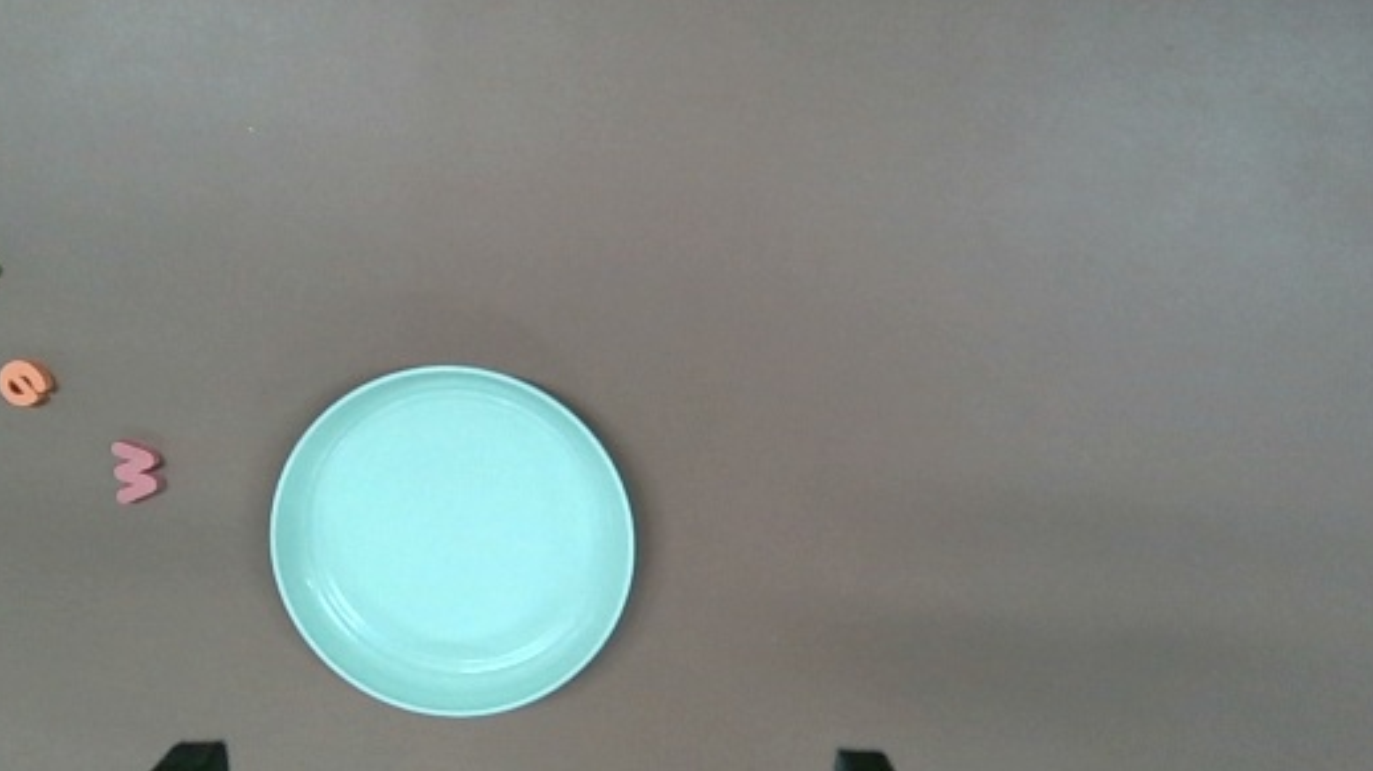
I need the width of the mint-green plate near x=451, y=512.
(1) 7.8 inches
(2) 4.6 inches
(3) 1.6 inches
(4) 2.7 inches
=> 1
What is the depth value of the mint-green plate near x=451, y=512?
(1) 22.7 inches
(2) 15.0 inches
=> 1
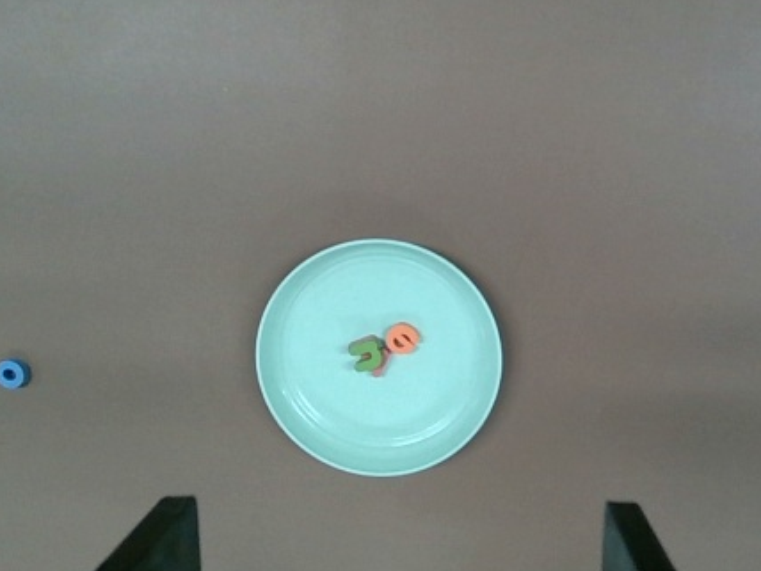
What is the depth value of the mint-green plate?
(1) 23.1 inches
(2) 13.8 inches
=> 1
